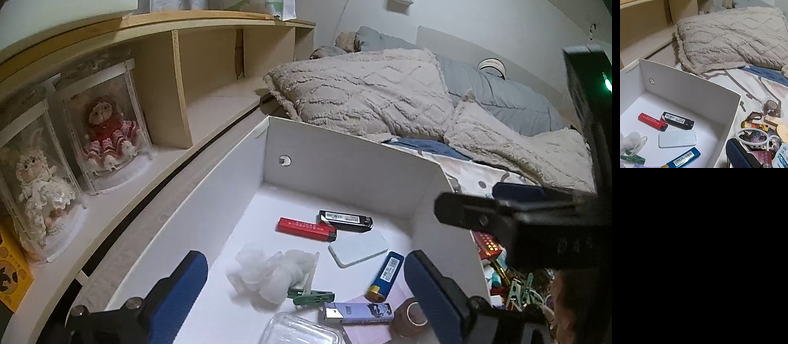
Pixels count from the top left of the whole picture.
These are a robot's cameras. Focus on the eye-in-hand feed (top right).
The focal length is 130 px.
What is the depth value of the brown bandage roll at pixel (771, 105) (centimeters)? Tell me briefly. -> The distance from the camera to the brown bandage roll at pixel (771, 105) is 34.6 cm.
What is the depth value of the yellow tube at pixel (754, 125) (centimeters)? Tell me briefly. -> The distance from the camera to the yellow tube at pixel (754, 125) is 30.9 cm.
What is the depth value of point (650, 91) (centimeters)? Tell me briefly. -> The distance from the camera to point (650, 91) is 35.6 cm.
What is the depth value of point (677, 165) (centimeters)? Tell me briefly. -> The distance from the camera to point (677, 165) is 20.4 cm.
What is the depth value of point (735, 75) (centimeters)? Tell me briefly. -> The distance from the camera to point (735, 75) is 47.2 cm.
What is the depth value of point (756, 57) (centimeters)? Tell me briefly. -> The distance from the camera to point (756, 57) is 53.4 cm.
